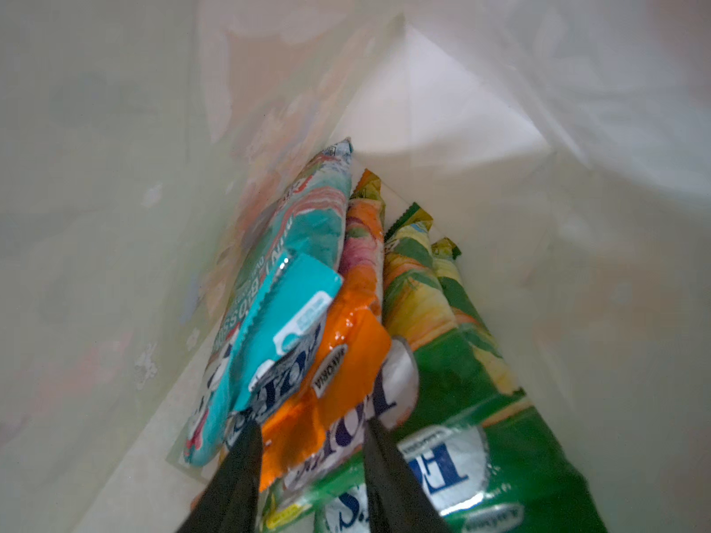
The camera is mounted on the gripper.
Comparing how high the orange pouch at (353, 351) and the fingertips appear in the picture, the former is higher.
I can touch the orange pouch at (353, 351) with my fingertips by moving 1.6 cm right, 1.2 cm up and 2.2 cm forward.
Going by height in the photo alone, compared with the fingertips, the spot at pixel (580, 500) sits lower.
